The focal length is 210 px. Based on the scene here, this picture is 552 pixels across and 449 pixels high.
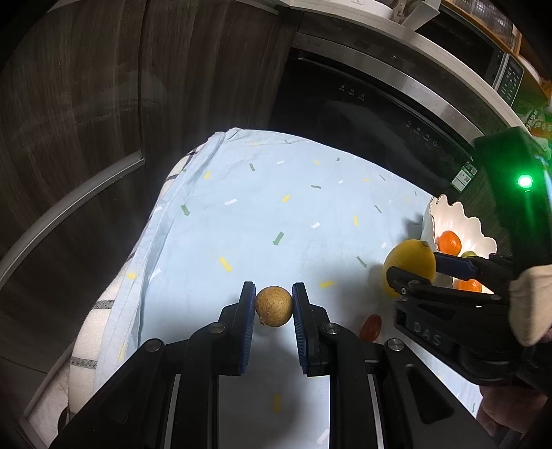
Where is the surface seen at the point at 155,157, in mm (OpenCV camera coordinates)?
(-244, -159, 368)

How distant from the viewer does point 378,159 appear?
492 mm

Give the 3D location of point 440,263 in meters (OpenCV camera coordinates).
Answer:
(0.153, 0.026, 0.148)

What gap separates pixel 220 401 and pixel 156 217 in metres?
0.165

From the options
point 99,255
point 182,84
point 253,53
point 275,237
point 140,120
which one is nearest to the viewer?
point 275,237

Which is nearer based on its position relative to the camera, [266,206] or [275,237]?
[275,237]

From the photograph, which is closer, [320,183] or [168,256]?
[168,256]

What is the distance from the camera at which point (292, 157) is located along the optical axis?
0.309 m

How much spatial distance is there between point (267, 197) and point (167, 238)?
0.390ft

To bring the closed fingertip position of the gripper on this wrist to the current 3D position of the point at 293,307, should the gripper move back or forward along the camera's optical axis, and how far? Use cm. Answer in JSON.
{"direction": "back", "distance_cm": 2.2}

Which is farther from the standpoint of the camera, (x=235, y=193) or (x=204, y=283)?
(x=235, y=193)

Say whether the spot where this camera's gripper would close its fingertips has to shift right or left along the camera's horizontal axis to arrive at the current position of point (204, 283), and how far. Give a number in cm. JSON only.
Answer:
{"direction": "left", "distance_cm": 5.5}

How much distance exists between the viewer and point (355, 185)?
31.0 cm

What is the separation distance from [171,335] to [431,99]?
0.612 metres

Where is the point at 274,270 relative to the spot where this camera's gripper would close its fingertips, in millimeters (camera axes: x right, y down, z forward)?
(1, -3, 53)

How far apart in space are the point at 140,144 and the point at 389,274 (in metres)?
0.433

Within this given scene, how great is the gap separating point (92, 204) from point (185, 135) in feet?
0.811

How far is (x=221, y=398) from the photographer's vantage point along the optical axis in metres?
0.109

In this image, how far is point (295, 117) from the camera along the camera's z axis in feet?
1.771

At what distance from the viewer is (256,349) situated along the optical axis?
5.45 inches

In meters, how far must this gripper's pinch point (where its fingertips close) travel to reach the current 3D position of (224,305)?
0.047

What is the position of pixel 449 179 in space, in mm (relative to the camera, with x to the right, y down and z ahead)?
(458, -143, 397)

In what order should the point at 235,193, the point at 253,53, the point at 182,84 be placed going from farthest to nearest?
the point at 253,53 > the point at 182,84 > the point at 235,193

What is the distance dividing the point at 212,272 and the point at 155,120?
0.331 meters

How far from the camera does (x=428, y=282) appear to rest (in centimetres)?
11.5

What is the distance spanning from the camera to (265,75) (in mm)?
475

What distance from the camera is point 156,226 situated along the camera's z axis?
17.1 centimetres
